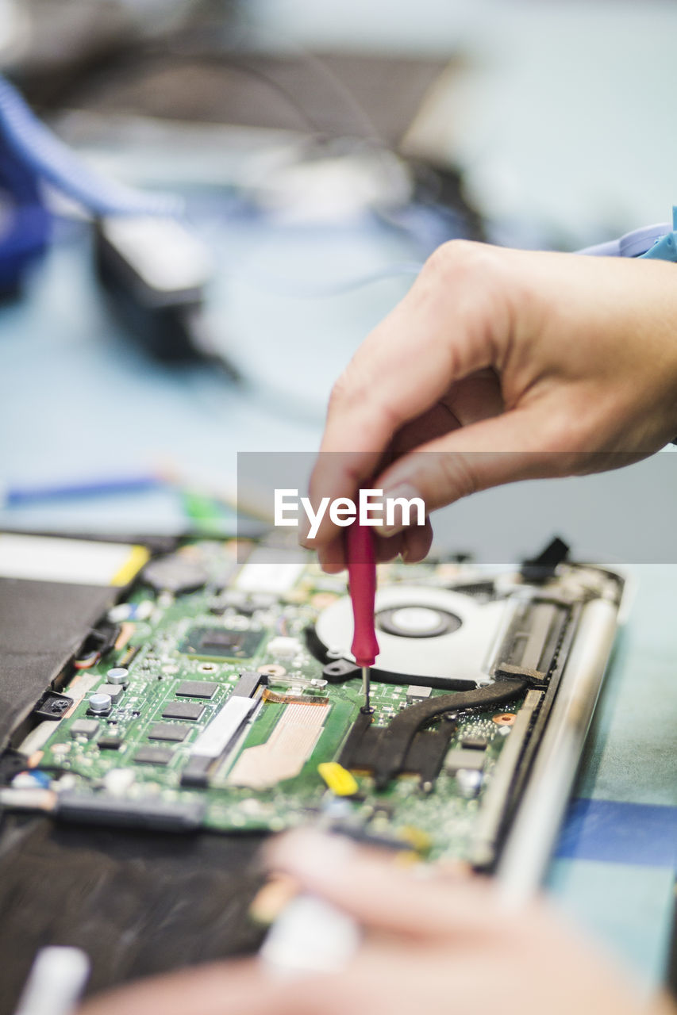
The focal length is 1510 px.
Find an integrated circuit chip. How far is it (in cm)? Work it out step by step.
Pixel: (221, 642)
Endpoints: (181, 645), (260, 642)
Size in pixels = sqrt((260 - 181)**2 + (645 - 642)**2) = 79 px
True size ~ 3.2 cm
Depth = focal length * true size / size in pixels = 1510 * 3.2 / 79 = 61.2 cm
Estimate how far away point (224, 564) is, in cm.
68.7
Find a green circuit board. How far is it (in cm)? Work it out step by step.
Pixel: (282, 714)
Endpoints: (75, 677), (497, 767)
Size in pixels = sqrt((497 - 75)**2 + (767 - 677)**2) = 431 px
True size ~ 15.9 cm
Depth = focal length * true size / size in pixels = 1510 * 15.9 / 431 = 55.7 cm
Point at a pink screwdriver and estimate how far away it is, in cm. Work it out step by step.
Pixel: (362, 600)
Endpoints: (355, 521), (368, 710)
Size in pixels = sqrt((368 - 355)**2 + (710 - 521)**2) = 189 px
True size ~ 7.0 cm
Depth = focal length * true size / size in pixels = 1510 * 7.0 / 189 = 55.9 cm
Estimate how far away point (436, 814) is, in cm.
50.5
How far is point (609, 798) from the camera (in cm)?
55.3
